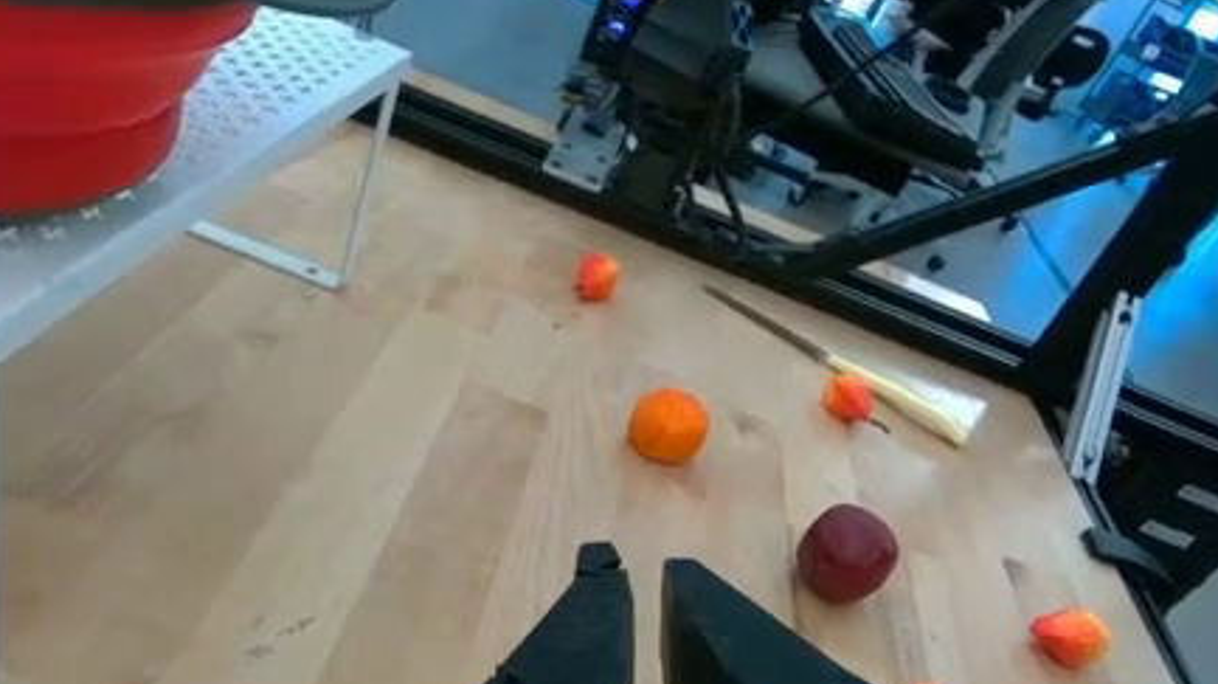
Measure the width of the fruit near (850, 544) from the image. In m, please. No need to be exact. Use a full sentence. The real-world width of the fruit near (850, 544) is close to 0.05 metres.
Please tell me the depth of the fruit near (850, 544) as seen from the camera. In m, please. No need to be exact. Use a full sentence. The camera is separated from the fruit near (850, 544) by 0.43 metres.
